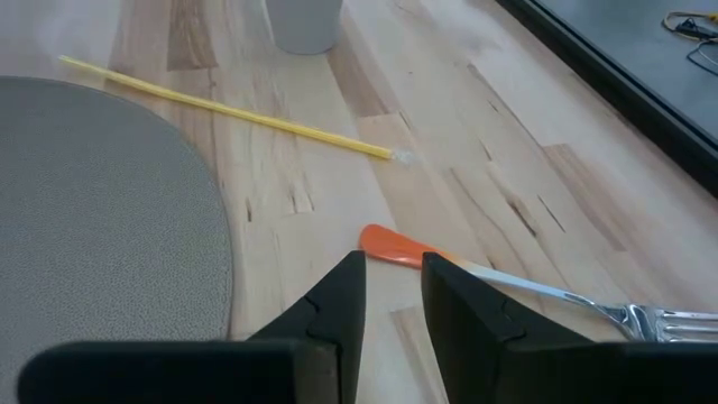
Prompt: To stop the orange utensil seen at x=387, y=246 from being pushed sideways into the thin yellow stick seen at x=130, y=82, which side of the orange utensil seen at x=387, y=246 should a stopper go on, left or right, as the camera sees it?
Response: left

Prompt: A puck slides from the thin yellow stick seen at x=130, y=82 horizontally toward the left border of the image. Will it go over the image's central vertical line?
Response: no

